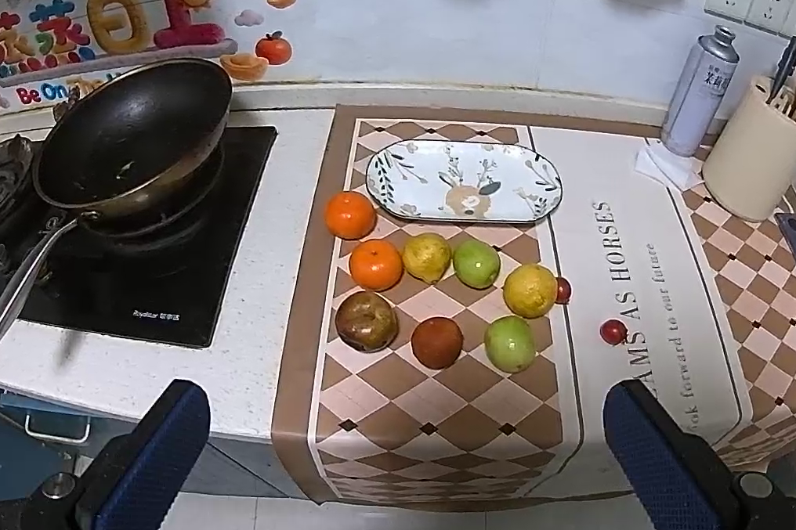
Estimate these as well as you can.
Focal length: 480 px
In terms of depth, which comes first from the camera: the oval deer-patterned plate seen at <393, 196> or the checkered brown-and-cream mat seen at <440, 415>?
the checkered brown-and-cream mat

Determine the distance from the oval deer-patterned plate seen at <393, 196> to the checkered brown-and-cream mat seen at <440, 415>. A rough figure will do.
31 cm

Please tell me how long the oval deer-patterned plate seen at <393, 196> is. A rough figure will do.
28 cm

